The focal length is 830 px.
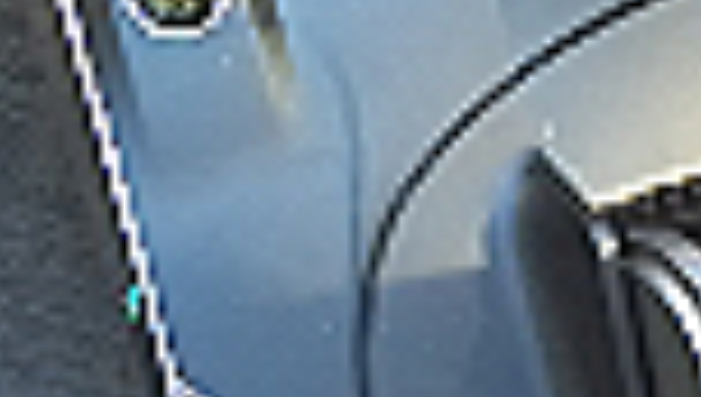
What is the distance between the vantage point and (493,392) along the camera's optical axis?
44.4 centimetres

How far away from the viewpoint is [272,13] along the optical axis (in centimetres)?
44.0

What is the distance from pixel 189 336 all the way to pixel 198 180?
79 millimetres

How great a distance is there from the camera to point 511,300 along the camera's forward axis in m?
0.453

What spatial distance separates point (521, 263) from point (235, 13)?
20.3 centimetres

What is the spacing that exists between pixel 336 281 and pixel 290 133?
8.1 centimetres

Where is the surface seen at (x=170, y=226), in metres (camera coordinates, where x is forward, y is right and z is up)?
(0.416, -0.090, -0.014)

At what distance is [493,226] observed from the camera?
45.6cm

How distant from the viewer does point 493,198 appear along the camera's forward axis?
458 mm

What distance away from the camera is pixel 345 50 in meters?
0.448

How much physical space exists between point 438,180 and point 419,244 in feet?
0.122

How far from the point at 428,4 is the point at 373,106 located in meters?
0.067

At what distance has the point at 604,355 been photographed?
0.444m

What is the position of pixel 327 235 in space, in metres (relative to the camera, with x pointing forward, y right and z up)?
(0.433, -0.012, -0.020)

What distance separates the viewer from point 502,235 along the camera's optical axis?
45.6 cm

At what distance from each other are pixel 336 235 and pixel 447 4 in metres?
0.144

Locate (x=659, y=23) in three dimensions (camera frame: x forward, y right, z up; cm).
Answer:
(53.0, 19.8, 11.2)

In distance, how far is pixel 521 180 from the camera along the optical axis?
463mm
